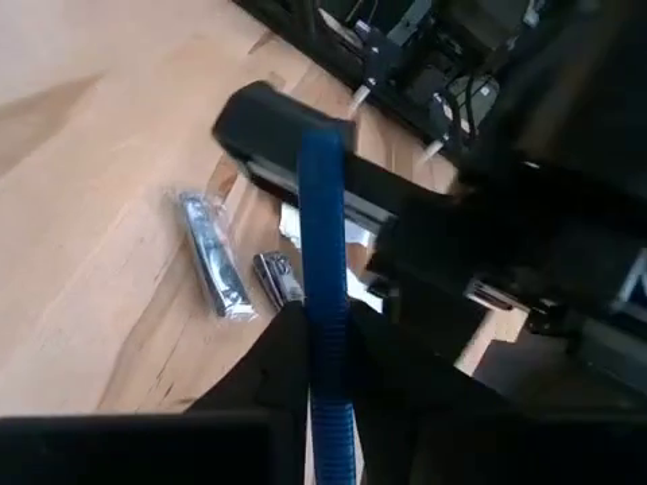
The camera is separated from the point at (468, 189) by 112 mm.
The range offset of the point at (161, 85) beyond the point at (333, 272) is 203 mm.
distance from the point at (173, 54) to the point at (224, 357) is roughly 245 mm
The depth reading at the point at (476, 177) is 111 mm.
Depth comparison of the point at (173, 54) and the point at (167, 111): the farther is the point at (173, 54).
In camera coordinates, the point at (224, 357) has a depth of 199 mm.
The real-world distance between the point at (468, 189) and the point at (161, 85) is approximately 253 mm.
